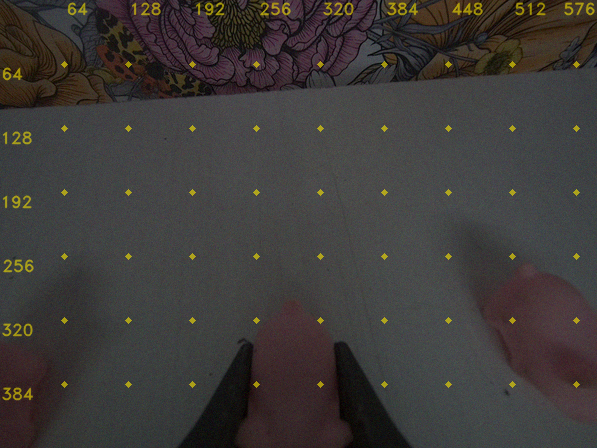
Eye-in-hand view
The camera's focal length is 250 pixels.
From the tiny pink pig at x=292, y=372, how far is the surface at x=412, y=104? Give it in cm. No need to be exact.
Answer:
about 17 centimeters
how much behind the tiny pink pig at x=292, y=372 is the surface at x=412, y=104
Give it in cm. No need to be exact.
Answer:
about 9 centimeters
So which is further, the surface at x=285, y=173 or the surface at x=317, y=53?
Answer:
the surface at x=317, y=53
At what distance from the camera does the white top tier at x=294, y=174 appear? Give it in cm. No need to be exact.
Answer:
about 14 centimeters
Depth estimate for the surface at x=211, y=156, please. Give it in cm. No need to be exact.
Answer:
about 14 centimeters
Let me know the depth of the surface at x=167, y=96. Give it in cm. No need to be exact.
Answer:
about 41 centimeters
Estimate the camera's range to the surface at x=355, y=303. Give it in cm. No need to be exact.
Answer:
about 11 centimeters
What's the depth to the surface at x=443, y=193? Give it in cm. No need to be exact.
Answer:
about 14 centimeters
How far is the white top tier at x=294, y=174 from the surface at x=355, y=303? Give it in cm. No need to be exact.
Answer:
about 7 centimeters
